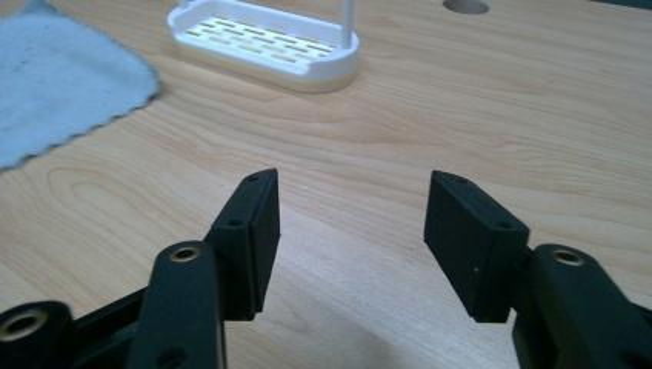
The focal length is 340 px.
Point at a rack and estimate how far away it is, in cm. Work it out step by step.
Pixel: (265, 42)
Opposite edges: (180, 46), (359, 46)
Apparent size = 359 - 180 = 179 px
Physical size: about 14.5 cm
Depth = focal length * physical size / apparent size = 340 * 14.5 / 179 = 27.5 cm
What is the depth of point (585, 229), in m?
0.169
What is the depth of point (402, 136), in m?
0.213
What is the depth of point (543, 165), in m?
0.199
